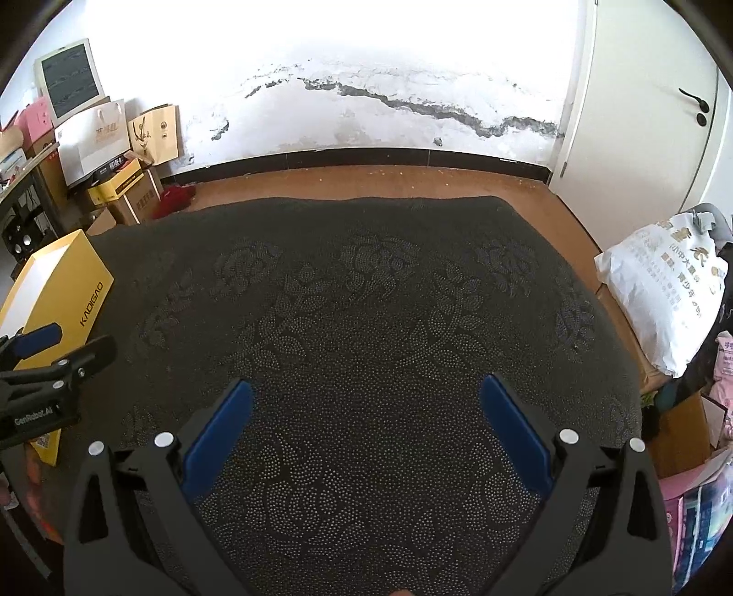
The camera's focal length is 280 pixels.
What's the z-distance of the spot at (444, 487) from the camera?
17.0 cm
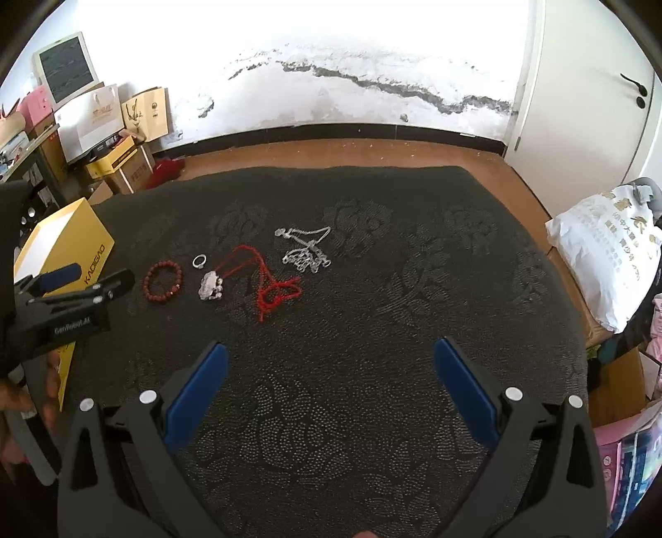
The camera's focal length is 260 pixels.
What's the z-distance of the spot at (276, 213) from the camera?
33.4 cm
